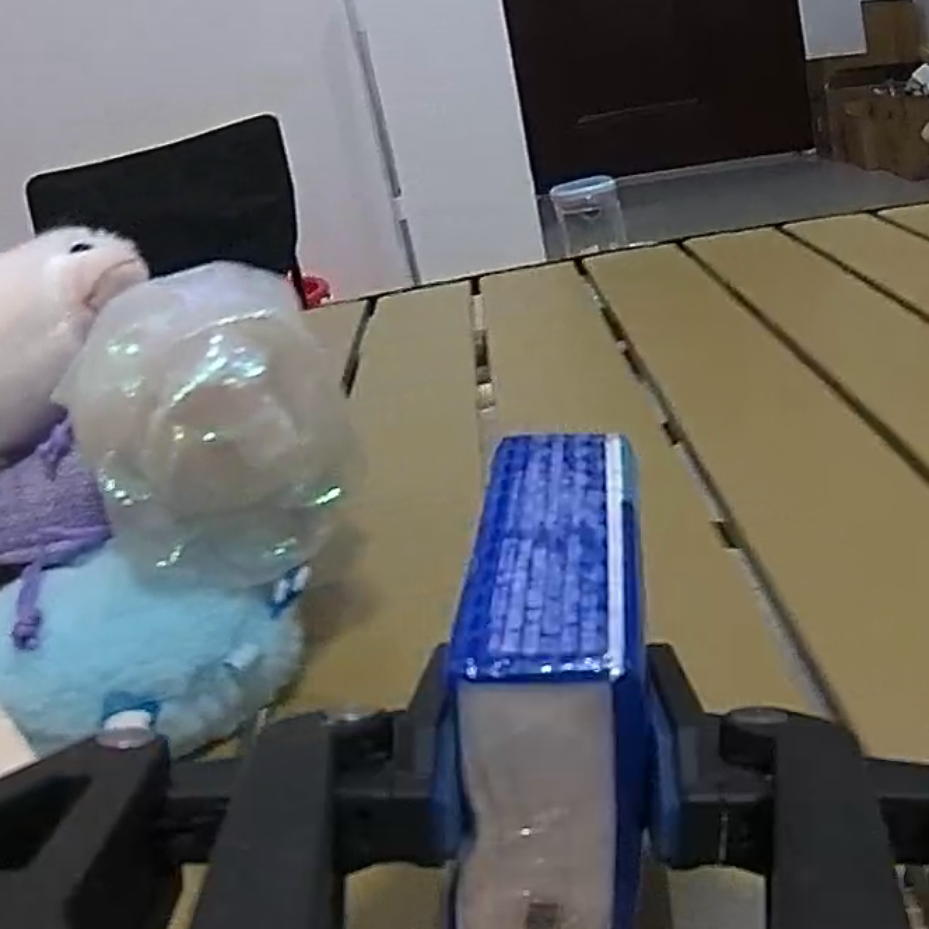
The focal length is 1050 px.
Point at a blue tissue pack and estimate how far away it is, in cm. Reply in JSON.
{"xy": [547, 635], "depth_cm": 11.4}
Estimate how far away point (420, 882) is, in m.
0.158
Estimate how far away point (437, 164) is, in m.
1.709
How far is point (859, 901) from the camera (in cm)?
6.4
